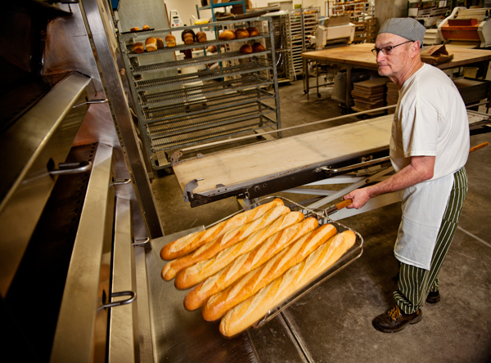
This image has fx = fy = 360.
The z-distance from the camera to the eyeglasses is 1.7 m.
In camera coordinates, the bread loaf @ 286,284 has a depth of 1.4 m.
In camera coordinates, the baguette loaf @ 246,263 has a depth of 1.5 m.
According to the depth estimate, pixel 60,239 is 1.0 m from the camera.
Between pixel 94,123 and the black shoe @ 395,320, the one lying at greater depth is the black shoe @ 395,320.
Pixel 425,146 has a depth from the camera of 1.6 m.
